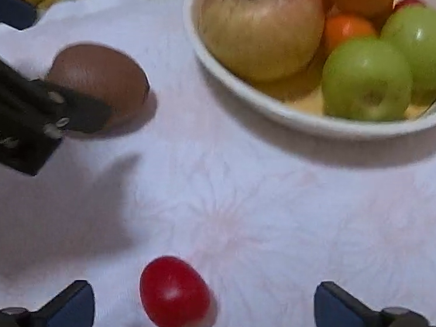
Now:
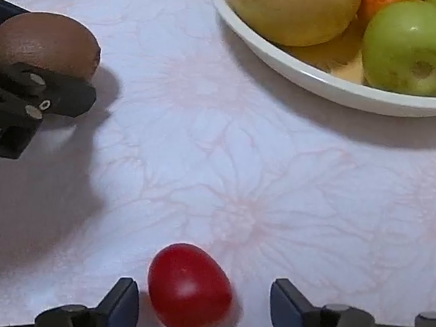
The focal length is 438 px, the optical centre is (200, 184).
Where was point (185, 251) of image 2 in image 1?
[170, 261]
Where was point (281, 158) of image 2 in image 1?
[252, 180]
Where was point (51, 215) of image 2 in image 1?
[55, 233]
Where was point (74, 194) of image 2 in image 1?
[74, 215]
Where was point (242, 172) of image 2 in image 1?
[218, 193]
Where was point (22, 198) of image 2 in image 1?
[29, 219]
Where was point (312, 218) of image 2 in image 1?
[279, 231]
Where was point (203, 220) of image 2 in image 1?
[185, 234]
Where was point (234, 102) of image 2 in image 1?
[211, 131]
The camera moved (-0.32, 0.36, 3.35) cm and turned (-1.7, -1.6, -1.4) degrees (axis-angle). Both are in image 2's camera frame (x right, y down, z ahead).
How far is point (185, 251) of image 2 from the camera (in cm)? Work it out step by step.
In image 1: (170, 261)
Lens distortion: small
With the camera's turn undone = (170, 261) rotated by (1.7, 1.6, 1.4) degrees = (181, 247)
Shift in x = 181 - 185 = -4 px, too small to triangulate
Depth by eye ≈ 16.3 cm
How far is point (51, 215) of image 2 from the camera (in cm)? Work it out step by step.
In image 1: (55, 233)
Lens distortion: too large to triangulate
Depth by eye ≈ 19.5 cm
